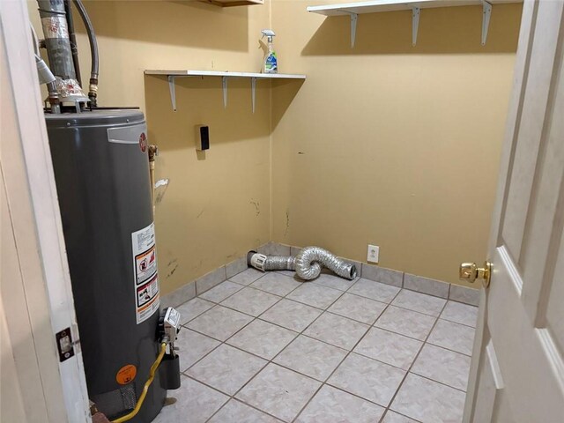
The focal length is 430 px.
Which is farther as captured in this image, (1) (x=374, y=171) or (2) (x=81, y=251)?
(1) (x=374, y=171)

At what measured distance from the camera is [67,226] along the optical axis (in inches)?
53.1

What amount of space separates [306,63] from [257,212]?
110 cm

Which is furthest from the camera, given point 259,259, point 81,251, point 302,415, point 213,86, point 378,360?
point 259,259

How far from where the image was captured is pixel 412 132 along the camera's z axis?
2609 millimetres

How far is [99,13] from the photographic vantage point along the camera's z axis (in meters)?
1.91

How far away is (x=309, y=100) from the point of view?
2.93 meters

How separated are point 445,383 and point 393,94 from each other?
5.35 feet

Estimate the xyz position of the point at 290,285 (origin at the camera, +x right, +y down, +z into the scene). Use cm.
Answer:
(6, 50, 290)

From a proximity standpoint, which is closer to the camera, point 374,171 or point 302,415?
point 302,415

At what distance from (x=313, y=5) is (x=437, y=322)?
82.2 inches

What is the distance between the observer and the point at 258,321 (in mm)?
2447

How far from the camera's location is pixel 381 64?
2615 mm

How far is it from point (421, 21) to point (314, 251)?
5.13 ft

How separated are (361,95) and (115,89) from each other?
1.47 m

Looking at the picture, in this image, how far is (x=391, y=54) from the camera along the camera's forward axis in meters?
2.57

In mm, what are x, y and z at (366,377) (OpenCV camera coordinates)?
(387, 763, 1978)

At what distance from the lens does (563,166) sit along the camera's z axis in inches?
23.3

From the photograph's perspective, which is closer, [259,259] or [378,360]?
[378,360]

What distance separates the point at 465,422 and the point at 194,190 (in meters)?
1.88

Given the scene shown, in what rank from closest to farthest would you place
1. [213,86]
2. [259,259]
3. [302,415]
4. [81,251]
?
[81,251] < [302,415] < [213,86] < [259,259]

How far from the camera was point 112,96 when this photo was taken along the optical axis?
79.6 inches

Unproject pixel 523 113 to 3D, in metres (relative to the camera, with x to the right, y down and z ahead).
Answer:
(0.46, -0.19, 0.82)
